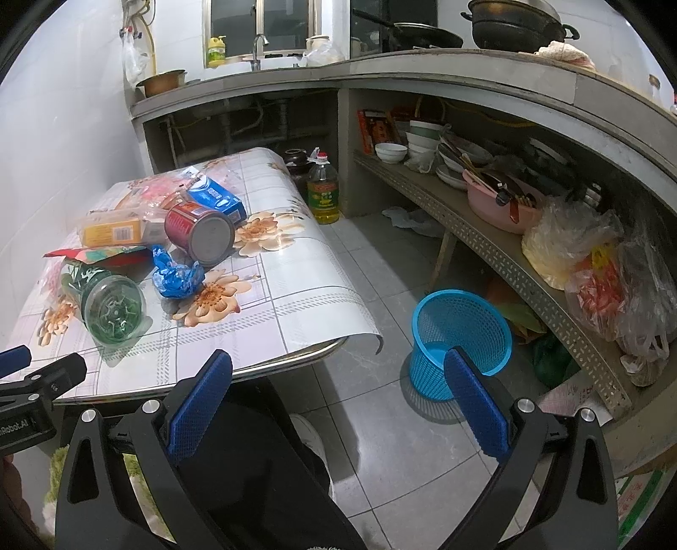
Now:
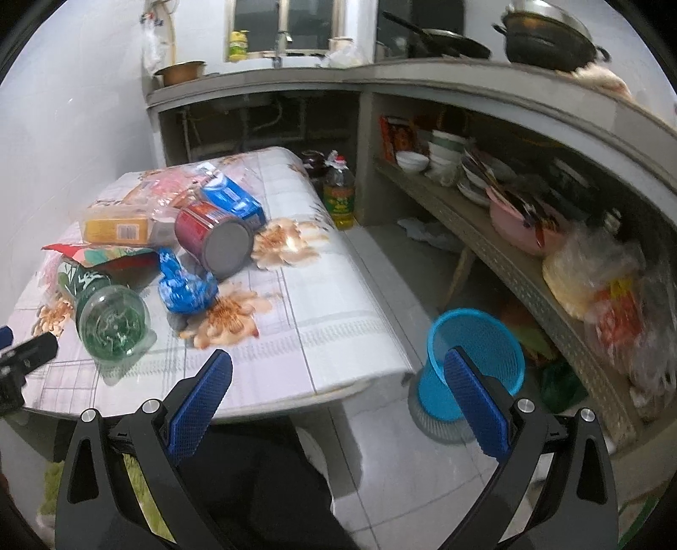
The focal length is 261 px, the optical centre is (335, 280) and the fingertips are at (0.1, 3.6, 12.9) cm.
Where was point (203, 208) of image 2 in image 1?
[188, 206]
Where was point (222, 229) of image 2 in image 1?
[205, 222]
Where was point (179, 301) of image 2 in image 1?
[170, 286]
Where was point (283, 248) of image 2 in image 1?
[262, 237]
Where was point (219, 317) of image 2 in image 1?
[206, 299]
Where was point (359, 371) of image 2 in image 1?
[328, 335]
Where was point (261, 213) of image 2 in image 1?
[242, 208]
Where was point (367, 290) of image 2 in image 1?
[339, 268]
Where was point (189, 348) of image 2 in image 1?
[180, 327]
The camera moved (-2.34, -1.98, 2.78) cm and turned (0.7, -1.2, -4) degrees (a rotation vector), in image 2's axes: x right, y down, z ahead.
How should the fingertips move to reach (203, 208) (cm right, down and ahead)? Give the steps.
Match in image 1: (188, 206)
Lens distortion: too large to triangulate
Estimated depth: about 24.6 cm
Right of the camera: about -14.1 cm
Down from the camera: about -7.7 cm
Offset = (right, down, depth) - fingertips = (-14.1, -7.7, 24.6) - (0.1, 3.6, 12.9) = (-14.2, -11.3, 11.7) cm
Between the fingers? no
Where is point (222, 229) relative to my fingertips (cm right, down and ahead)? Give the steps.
Match in image 1: (205, 222)
Lens distortion: too large to triangulate
Estimated depth: about 22.9 cm
Right of the camera: about -10.8 cm
Down from the camera: about -4.9 cm
Offset = (right, down, depth) - fingertips = (-10.8, -4.9, 22.9) - (0.1, 3.6, 12.9) = (-10.9, -8.5, 10.0) cm
Between the fingers? no
